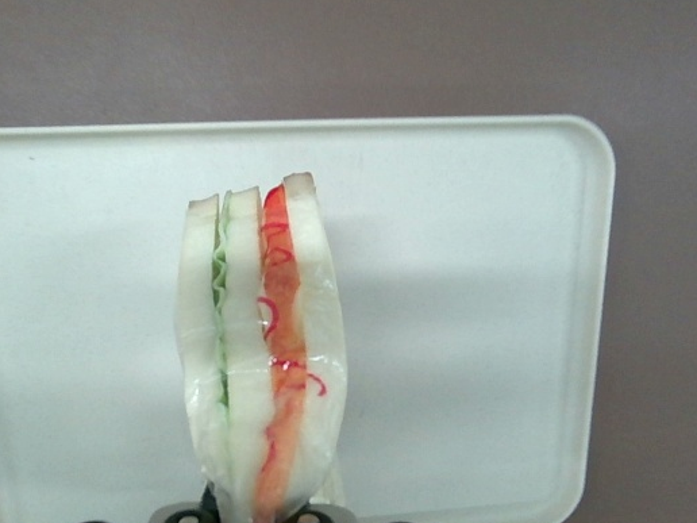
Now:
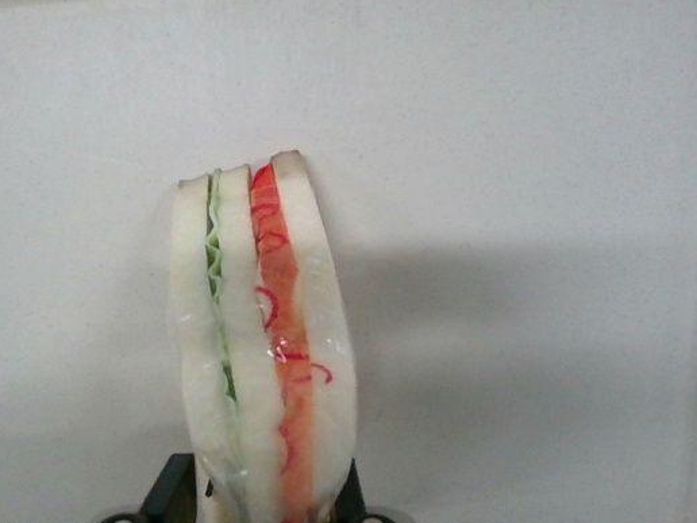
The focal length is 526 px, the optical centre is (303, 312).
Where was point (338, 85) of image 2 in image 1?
[350, 200]
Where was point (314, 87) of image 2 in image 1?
[335, 200]
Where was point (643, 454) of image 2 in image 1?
[531, 442]
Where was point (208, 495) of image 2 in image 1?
moved
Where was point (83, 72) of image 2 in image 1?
[189, 181]
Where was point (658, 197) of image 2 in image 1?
[542, 280]
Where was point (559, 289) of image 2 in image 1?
[481, 333]
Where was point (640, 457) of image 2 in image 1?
[529, 444]
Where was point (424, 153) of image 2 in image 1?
[401, 245]
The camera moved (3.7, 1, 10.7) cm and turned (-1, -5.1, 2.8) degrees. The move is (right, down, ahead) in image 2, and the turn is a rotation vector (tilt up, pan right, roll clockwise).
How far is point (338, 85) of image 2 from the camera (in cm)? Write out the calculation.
Same point in image 1: (350, 200)
Lens distortion: small
Corrected for the turn = (350, 200) rotated by (1, 5.1, -2.8) degrees = (392, 186)
Shift in y = 186 - 85 = 101 px
Pixels from centre = 186 - 312 = -126 px
Depth = (focal length × move down - pixels from centre × move ahead) / shift = (526 × 1 - (-126) × 10.7) / 101 = (526 - (-1348.2)) / 101 = 1874.2 / 101 = 18.6 cm
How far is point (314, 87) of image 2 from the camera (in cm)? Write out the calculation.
Same point in image 1: (335, 200)
Lens distortion: small
Corrected for the turn = (335, 200) rotated by (1, 5.1, -2.8) degrees = (377, 187)
Shift in y = 187 - 87 = 100 px
Pixels from centre = 187 - 312 = -125 px
Depth = (focal length × move down - pixels from centre × move ahead) / shift = (526 × 1 - (-125) × 10.7) / 100 = (526 - (-1337.5)) / 100 = 1863.5 / 100 = 18.6 cm
